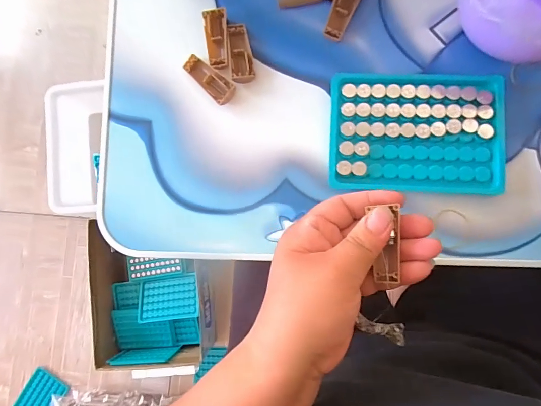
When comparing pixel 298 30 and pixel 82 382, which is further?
pixel 82 382

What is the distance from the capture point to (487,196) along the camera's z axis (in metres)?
0.264

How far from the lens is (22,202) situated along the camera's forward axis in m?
0.850

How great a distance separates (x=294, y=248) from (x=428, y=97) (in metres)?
0.168

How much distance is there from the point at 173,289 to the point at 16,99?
0.675 m

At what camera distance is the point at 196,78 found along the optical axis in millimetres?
288

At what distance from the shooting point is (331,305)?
182mm

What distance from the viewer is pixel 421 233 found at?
212mm

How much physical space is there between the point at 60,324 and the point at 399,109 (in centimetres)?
90.3

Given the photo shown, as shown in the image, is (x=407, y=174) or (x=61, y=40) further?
(x=61, y=40)

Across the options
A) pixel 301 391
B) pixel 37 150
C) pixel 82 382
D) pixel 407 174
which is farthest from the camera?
pixel 37 150

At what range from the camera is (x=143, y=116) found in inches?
11.57

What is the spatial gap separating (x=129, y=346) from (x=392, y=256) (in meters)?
0.695

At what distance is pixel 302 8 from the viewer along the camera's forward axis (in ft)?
0.943

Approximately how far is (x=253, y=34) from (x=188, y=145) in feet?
0.372

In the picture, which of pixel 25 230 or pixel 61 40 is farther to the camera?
pixel 61 40

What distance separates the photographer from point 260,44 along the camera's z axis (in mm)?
291

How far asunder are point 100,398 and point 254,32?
33.41 inches

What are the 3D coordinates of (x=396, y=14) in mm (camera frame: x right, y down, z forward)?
(108, -162, 287)

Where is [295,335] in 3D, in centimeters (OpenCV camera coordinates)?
(1.4, 7.2, 18.1)

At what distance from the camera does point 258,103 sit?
0.289 m

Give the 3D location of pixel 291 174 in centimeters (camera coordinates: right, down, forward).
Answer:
(1.7, -2.4, 27.9)

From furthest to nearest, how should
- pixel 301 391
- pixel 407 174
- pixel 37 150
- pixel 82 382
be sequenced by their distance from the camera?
pixel 37 150 → pixel 82 382 → pixel 407 174 → pixel 301 391
